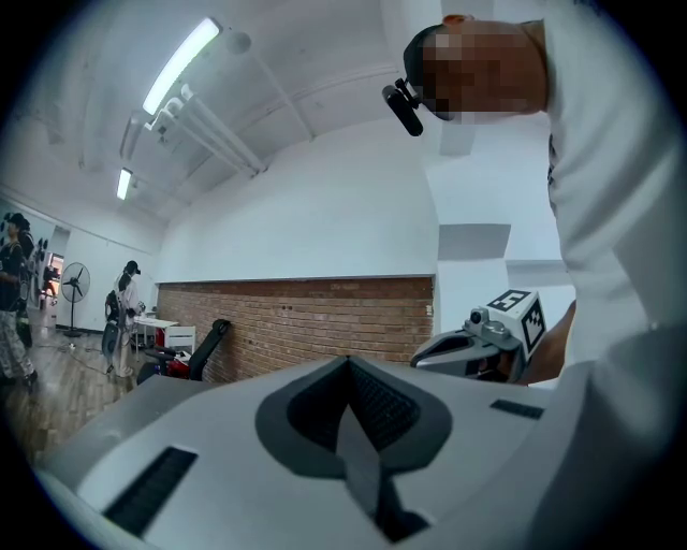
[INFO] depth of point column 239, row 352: 141 cm
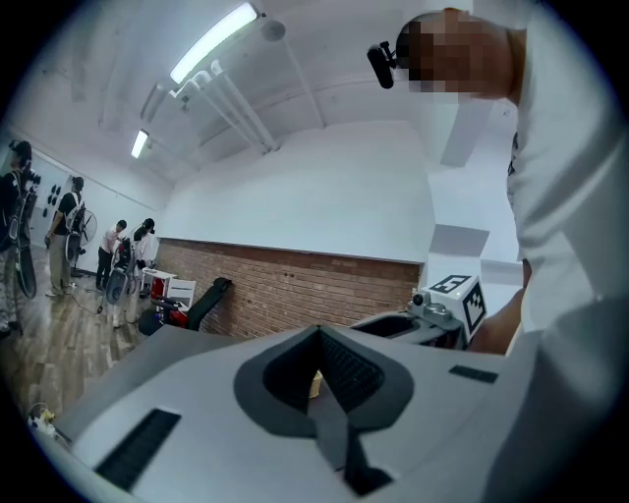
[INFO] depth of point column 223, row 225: 176 cm
